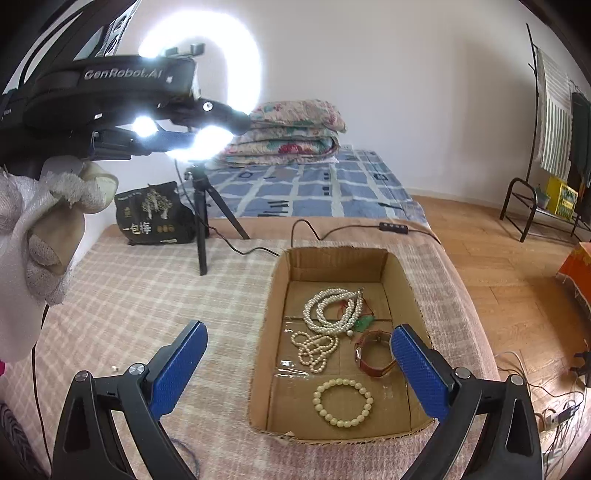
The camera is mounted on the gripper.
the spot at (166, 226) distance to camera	46.8 cm
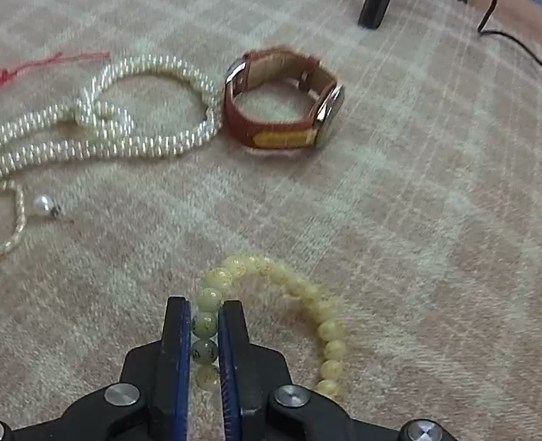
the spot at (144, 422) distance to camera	7.4 cm
